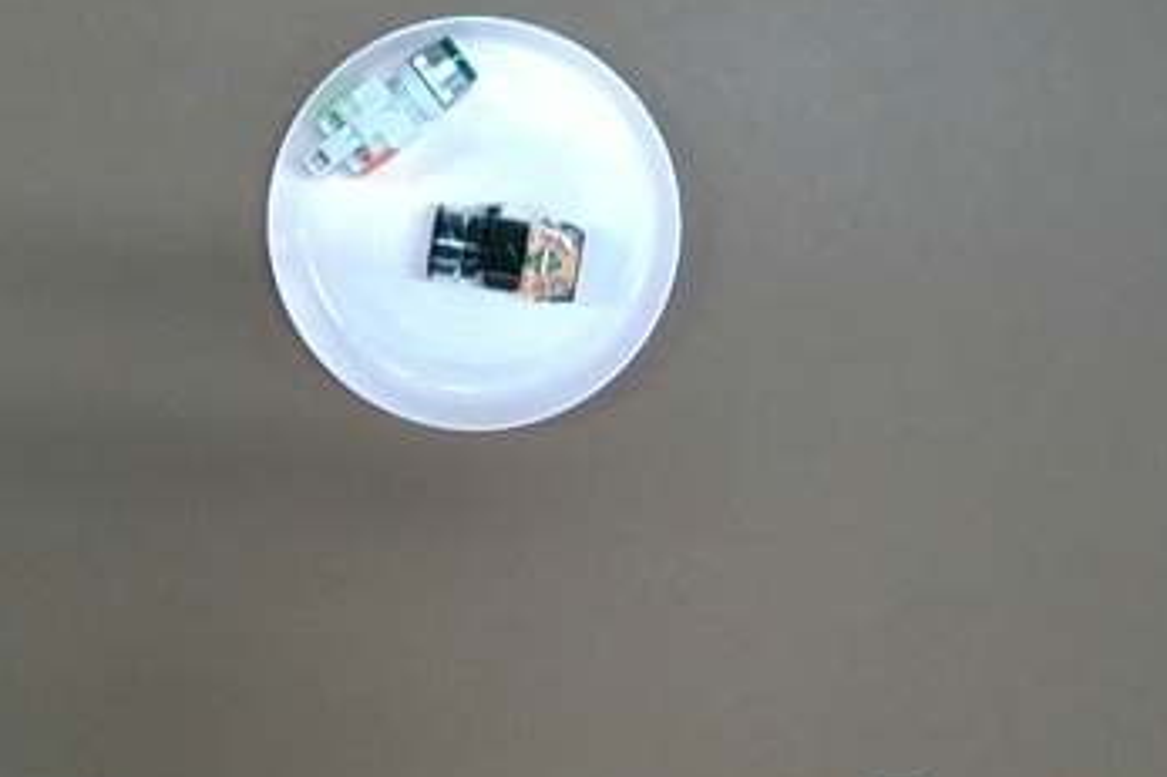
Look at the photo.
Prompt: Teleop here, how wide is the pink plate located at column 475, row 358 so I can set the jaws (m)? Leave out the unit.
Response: 0.185

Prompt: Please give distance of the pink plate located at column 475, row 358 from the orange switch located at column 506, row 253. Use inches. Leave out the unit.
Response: 2.1

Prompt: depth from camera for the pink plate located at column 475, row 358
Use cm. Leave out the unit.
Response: 60.3

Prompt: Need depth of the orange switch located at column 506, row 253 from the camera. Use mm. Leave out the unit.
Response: 579

